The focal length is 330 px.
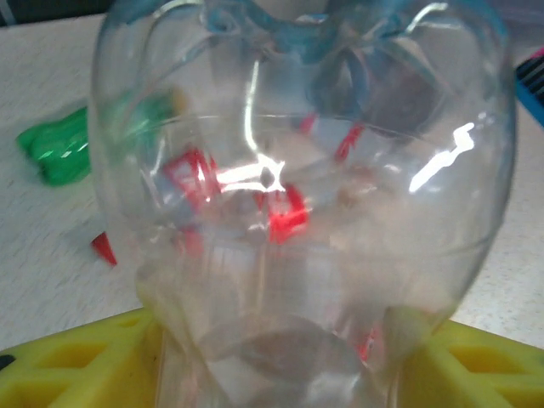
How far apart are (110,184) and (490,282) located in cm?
48.2

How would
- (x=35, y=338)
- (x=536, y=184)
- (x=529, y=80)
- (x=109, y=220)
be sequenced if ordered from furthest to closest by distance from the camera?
(x=529, y=80) → (x=536, y=184) → (x=109, y=220) → (x=35, y=338)

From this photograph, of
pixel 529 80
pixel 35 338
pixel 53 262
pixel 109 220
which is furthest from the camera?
pixel 529 80

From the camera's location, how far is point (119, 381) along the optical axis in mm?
64

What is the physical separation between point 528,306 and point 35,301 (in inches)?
22.35

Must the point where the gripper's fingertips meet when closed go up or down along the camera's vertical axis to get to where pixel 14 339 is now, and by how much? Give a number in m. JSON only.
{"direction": "down", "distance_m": 0.079}

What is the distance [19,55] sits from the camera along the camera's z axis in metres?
0.381

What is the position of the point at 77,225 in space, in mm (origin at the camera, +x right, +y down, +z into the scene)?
(-191, 22, 323)

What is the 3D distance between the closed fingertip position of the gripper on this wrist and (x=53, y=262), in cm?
29.5

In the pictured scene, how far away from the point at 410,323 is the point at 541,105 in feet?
2.589

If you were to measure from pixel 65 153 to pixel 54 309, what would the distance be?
140 mm

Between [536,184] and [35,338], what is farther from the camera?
[536,184]

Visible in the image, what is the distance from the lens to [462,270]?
44.1 centimetres

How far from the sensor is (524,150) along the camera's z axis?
568 mm

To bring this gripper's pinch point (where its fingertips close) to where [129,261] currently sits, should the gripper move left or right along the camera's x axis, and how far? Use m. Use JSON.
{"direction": "left", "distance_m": 0.141}

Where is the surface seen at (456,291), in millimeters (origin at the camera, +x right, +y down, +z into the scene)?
(239, 113, 423)

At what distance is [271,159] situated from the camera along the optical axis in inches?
15.65

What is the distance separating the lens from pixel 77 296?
29.9cm

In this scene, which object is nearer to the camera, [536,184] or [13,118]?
[13,118]

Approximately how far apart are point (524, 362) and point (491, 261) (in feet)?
1.518

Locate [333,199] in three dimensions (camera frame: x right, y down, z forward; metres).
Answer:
(0.077, -0.005, 0.415)

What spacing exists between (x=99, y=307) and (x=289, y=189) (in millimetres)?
231

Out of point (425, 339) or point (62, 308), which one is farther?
point (62, 308)

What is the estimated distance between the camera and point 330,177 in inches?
16.34

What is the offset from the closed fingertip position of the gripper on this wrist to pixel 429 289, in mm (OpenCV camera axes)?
(204, 78, 335)

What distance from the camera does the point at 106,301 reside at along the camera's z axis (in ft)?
0.996

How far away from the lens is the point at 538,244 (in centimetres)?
48.4
